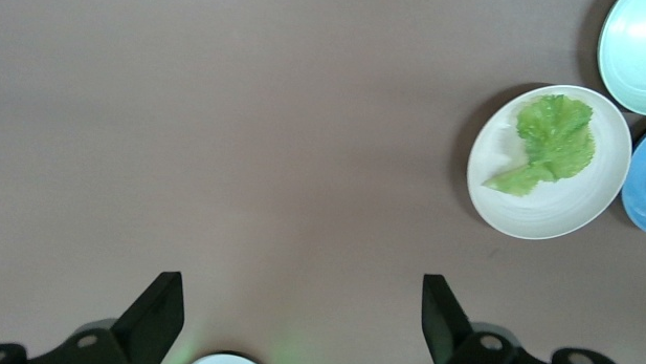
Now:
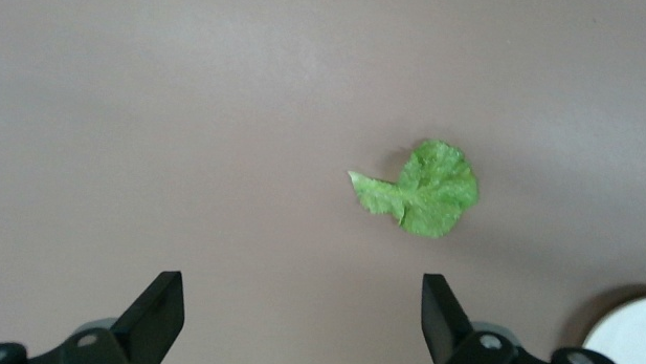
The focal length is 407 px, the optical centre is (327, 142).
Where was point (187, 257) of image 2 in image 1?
[65, 129]
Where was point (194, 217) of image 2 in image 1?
[60, 84]
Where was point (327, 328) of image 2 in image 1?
[227, 178]
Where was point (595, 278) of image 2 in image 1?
[480, 85]
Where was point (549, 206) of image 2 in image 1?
[430, 15]
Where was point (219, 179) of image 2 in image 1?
[77, 36]
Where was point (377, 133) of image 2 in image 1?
out of view
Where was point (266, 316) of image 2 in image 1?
[163, 176]
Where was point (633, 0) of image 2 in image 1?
out of view
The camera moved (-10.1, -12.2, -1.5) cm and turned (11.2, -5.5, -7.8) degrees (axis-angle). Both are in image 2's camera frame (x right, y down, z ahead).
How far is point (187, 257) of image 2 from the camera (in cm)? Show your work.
Match in image 1: (65, 129)
Lens distortion: small
Corrected for the turn = (65, 129) rotated by (-11.2, 5.5, 7.8) degrees = (115, 176)
Parallax in y = 176 - 257 = -81 px
Pixels from centre = 176 - 142 = 34 px
Depth = (focal length * move down - pixels from centre * move ahead) / parallax = (407 * (-12.2) - 34 * (-1.5)) / (-81) = (-4965.4 - (-51)) / (-81) = -4914.4 / (-81) = 60.7 cm
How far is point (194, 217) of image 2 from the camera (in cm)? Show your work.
Match in image 1: (60, 84)
Lens distortion: small
Corrected for the turn = (60, 84) rotated by (-11.2, 5.5, 7.8) degrees = (121, 134)
Parallax in y = 134 - 217 = -83 px
Pixels from centre = 134 - 142 = -8 px
Depth = (focal length * move down - pixels from centre * move ahead) / parallax = (407 * (-12.2) - (-8) * (-1.5)) / (-83) = (-4965.4 - 12) / (-83) = -4977.4 / (-83) = 60.0 cm
